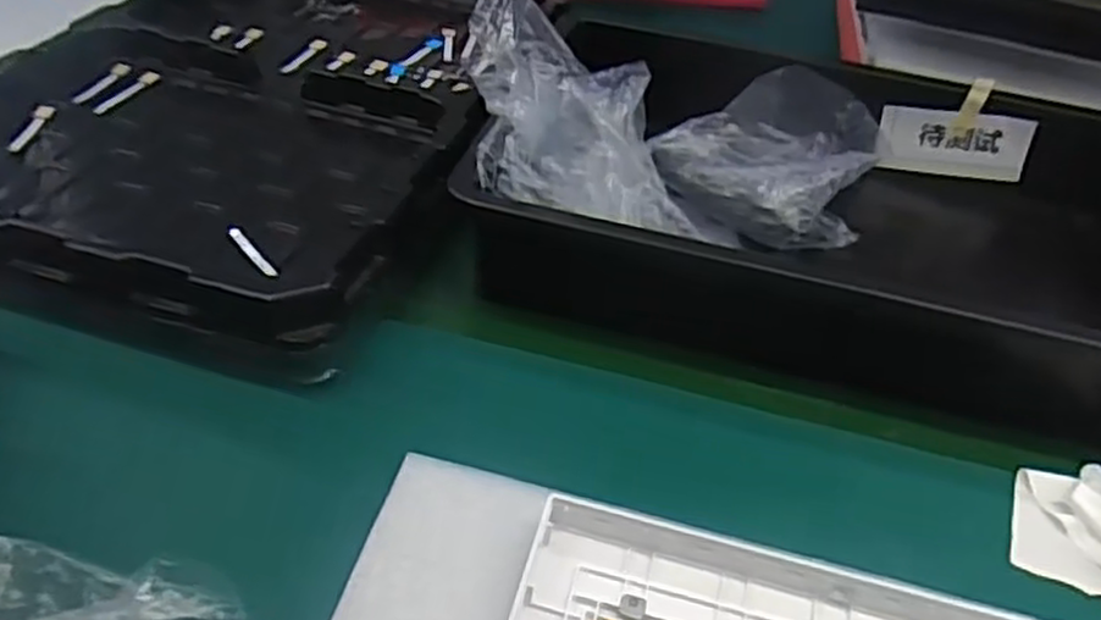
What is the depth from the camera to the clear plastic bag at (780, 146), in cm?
57.8
